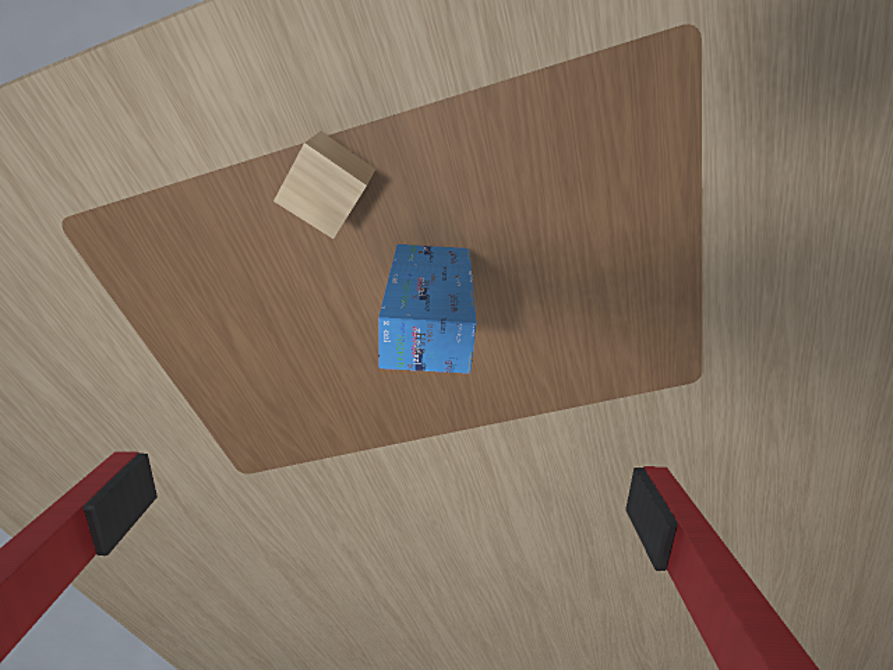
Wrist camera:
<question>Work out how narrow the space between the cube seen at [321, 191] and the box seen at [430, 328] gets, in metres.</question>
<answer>0.039</answer>
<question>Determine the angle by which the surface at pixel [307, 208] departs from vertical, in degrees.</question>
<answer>90</answer>
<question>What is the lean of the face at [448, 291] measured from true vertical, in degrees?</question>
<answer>0</answer>
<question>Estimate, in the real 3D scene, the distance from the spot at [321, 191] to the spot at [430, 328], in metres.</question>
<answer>0.108</answer>
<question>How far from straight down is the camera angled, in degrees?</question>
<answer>32</answer>
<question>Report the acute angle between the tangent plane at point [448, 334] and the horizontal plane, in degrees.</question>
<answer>0</answer>
